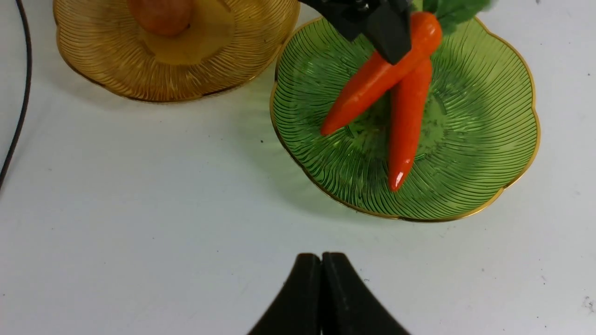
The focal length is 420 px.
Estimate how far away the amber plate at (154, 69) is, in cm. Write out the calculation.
True span ≈ 21.9 cm
Edges: (59, 51), (278, 51)
Apparent span = 278 - 59 = 219 px
Distance = focal length * true span / apparent span = 420 * 21.9 / 219 = 42.0 cm
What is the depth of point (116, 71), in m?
0.436
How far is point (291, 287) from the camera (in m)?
0.094
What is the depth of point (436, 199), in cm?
39.3
